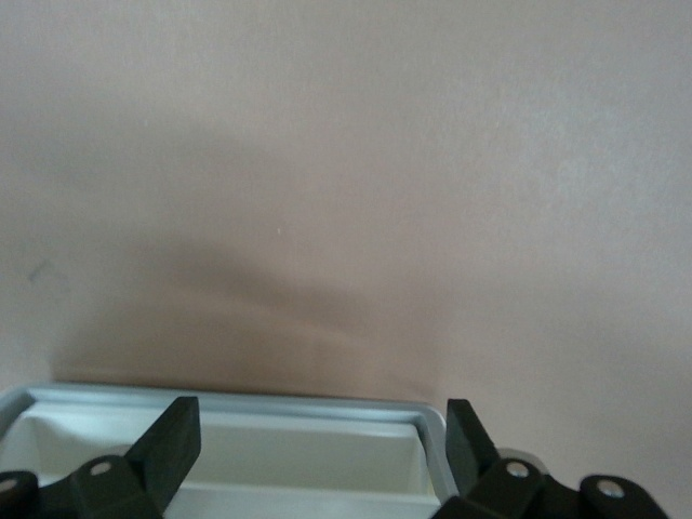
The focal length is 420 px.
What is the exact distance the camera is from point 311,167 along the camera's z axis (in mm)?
244

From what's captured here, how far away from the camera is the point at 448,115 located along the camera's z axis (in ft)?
0.771

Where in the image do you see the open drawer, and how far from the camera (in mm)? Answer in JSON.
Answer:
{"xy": [227, 409], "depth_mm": 273}

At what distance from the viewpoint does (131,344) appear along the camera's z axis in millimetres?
278

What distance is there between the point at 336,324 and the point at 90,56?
8.22 inches

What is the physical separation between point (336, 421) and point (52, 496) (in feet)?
0.618

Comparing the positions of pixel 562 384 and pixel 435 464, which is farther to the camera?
pixel 562 384

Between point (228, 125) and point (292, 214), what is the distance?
0.202 feet

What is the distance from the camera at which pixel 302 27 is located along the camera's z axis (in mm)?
224

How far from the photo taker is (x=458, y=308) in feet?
0.878

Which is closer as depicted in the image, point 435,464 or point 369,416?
point 435,464

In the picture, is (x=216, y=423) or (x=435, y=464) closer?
(x=435, y=464)

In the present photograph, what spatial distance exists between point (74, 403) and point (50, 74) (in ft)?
0.657

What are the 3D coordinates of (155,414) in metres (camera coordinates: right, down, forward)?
(-0.124, 0.096, 0.267)

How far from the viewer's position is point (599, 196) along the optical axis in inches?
9.70

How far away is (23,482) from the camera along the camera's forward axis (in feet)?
0.320

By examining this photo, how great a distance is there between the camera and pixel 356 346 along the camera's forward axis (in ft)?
0.905

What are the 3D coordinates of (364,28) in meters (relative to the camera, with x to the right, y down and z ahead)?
(0.008, -0.126, 0.223)
